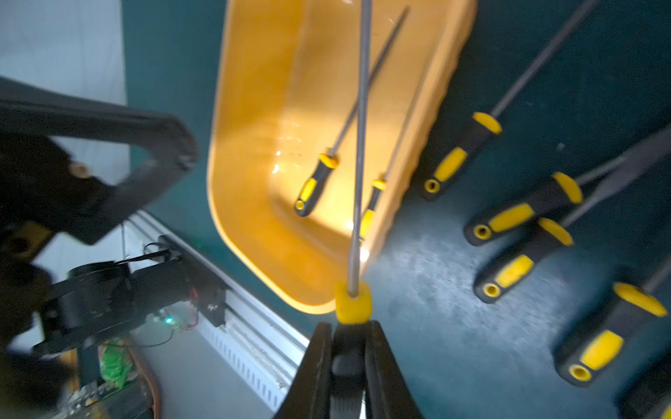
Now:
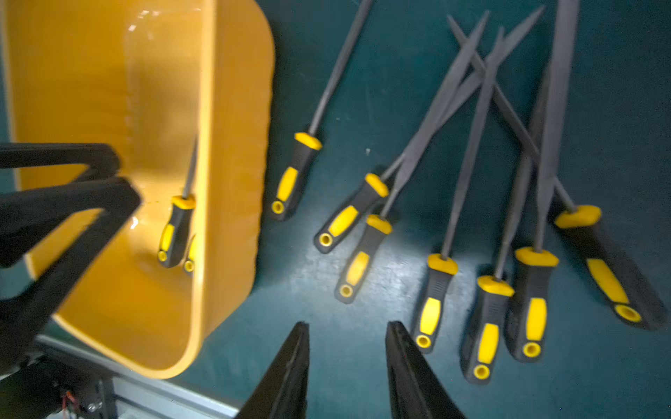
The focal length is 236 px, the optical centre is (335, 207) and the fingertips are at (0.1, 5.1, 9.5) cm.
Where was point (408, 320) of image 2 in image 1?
[553, 342]
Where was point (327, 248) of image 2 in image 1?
[480, 241]
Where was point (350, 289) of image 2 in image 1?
[496, 289]
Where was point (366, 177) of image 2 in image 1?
[555, 176]
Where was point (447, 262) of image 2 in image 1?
[649, 300]
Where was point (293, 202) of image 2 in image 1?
[448, 184]
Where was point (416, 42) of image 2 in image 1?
out of view
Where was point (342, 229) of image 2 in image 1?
[506, 226]
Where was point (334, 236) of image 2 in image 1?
[495, 231]
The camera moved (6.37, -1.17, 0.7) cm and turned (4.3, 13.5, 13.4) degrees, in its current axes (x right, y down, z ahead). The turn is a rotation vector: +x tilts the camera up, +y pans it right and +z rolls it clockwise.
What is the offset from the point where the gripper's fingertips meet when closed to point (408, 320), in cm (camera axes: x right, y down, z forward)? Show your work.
Same point in image 1: (553, 342)
Lens distortion: small
Corrected for the turn = (553, 342) rotated by (-4.3, -13.5, -13.4) degrees = (494, 299)
Disparity in x = 494 - 408 = 86 px
Pixels from centre = 494 - 335 = 159 px
Depth = (focal length * move right - pixels from centre * move ahead) / disparity = (236 * 6.37 - 159 * 0.7) / 86 = (1503.32 - 111.3) / 86 = 1392.02 / 86 = 16.2 cm
Right of the camera ≈ 5.0 cm
Down from the camera ≈ 7.2 cm
From the fingertips = (right, down, depth) - fingertips = (5.0, 7.2, 16.2) - (0.1, 5.1, 9.5) = (4.9, 2.1, 6.7) cm
Between the fingers? no
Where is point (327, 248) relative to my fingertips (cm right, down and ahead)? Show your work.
Same point in image 1: (480, 241)
Lens distortion: small
Corrected for the turn = (480, 241) rotated by (-4.3, -13.5, -13.4) degrees = (418, 229)
Disparity in x = 418 - 327 = 91 px
Pixels from centre = 418 - 335 = 83 px
Depth = (focal length * move right - pixels from centre * move ahead) / disparity = (236 * 6.37 - 83 * 0.7) / 91 = (1503.32 - 58.1) / 91 = 1445.22 / 91 = 15.9 cm
Right of the camera ≈ -0.5 cm
Down from the camera ≈ 2.6 cm
From the fingertips = (right, down, depth) - fingertips = (-0.5, 2.6, 15.9) - (0.1, 5.1, 9.5) = (-0.6, -2.5, 6.4) cm
Between the fingers? no
